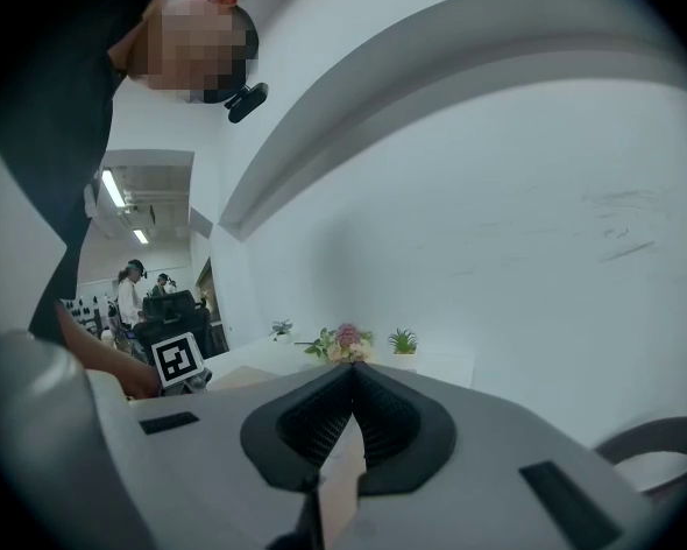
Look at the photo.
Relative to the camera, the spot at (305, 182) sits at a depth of 24.3 in.
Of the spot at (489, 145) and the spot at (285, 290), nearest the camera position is the spot at (489, 145).
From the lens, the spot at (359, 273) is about 19.7 in away.
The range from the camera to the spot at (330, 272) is 22.9 in.
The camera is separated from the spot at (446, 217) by 12.7 in.
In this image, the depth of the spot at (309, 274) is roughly 26.2 in.
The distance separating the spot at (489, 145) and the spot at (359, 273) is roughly 17.3 in.
